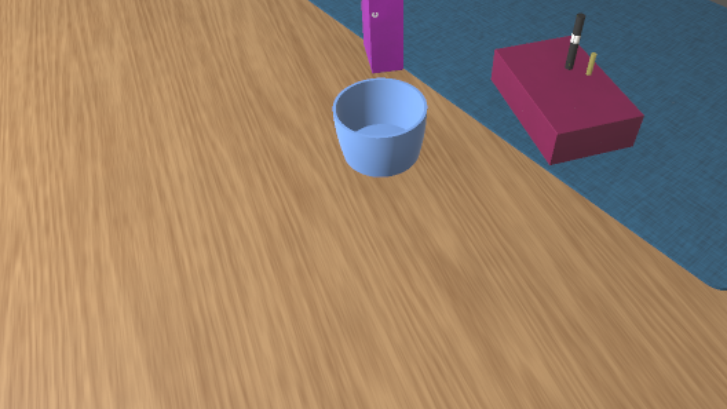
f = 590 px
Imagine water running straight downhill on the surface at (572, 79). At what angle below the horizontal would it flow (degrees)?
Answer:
0
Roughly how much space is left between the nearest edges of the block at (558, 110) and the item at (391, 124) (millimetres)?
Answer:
81
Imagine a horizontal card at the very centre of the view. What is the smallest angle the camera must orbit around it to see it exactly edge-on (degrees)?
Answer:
48
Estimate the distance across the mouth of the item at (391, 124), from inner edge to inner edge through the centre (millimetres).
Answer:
64
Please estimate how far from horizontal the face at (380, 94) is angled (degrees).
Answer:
86
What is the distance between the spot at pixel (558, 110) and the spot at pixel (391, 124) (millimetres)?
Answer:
130
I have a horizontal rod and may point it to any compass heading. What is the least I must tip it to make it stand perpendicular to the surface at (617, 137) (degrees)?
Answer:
0
